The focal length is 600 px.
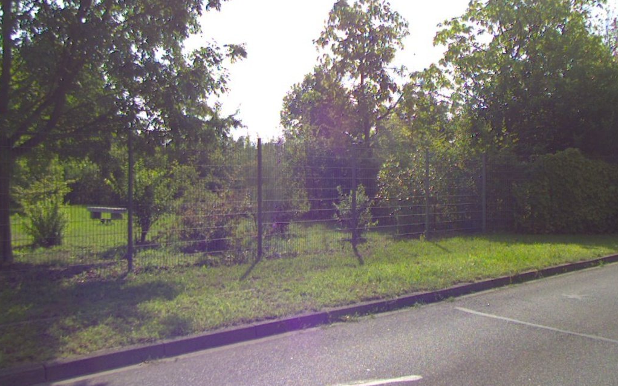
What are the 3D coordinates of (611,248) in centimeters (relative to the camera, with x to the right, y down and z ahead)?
(585, 103, 1208)

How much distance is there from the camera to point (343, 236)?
576 inches

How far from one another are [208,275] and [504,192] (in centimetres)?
1017

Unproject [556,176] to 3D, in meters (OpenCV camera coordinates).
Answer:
(6.56, -0.44, 16.36)

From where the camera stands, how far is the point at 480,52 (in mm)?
20106

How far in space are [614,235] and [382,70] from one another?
15131mm

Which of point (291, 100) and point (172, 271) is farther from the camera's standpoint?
point (291, 100)

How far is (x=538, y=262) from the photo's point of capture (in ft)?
33.3

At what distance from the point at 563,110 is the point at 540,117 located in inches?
47.5

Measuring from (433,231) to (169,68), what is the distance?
941 cm

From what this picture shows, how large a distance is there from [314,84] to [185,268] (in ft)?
87.8

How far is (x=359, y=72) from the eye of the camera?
30147mm

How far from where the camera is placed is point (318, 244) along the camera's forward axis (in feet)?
40.4

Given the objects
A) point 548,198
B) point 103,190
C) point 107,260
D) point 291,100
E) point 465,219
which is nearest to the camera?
point 103,190

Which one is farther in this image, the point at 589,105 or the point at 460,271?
the point at 589,105

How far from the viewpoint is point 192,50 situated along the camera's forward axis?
10065 millimetres

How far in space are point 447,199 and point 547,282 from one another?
8.41 meters

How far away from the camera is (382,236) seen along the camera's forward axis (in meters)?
14.6

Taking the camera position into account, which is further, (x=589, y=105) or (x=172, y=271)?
(x=589, y=105)

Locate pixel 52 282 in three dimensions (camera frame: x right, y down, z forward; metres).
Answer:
(-3.47, 1.17, 7.94)

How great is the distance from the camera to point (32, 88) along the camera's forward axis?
9113mm

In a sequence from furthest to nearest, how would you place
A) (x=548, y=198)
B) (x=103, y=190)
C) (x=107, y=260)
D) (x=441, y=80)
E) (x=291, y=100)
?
(x=291, y=100) > (x=441, y=80) > (x=548, y=198) > (x=107, y=260) > (x=103, y=190)

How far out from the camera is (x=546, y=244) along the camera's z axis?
499 inches
